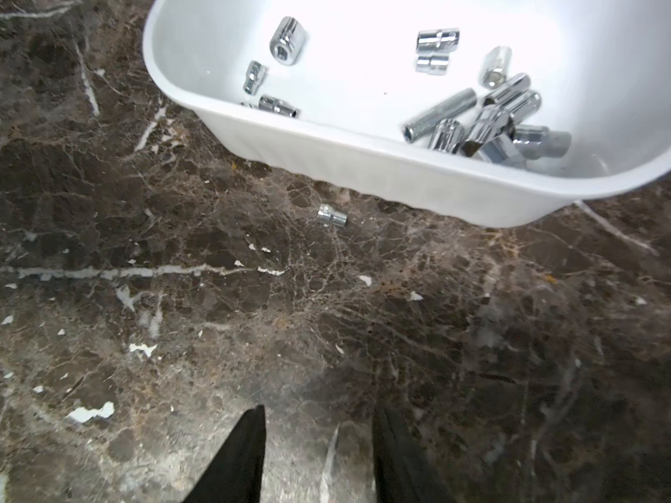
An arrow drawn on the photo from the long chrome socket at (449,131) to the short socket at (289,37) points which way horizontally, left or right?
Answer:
Left
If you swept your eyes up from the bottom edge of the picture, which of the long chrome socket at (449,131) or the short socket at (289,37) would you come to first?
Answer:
The long chrome socket
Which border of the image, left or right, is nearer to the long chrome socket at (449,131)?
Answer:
Right
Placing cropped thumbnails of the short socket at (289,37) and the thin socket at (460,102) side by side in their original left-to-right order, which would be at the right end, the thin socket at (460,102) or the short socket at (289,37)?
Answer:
The thin socket
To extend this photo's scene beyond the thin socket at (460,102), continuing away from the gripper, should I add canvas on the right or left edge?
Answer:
Right
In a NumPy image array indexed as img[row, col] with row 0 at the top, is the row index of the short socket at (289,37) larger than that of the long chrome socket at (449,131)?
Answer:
No
